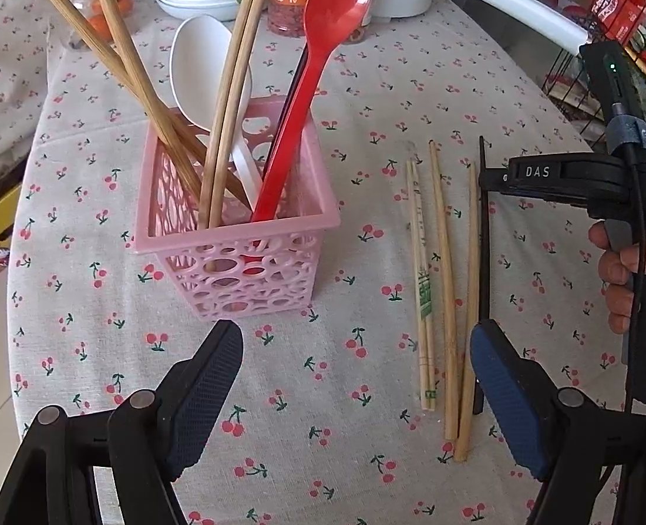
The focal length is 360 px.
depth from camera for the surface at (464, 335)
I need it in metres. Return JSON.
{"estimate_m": 0.222}
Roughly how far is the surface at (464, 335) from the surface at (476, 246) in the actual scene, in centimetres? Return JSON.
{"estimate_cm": 6.9}
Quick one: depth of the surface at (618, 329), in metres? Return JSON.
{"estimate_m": 0.159}
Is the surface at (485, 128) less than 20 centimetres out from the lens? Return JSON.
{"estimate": false}
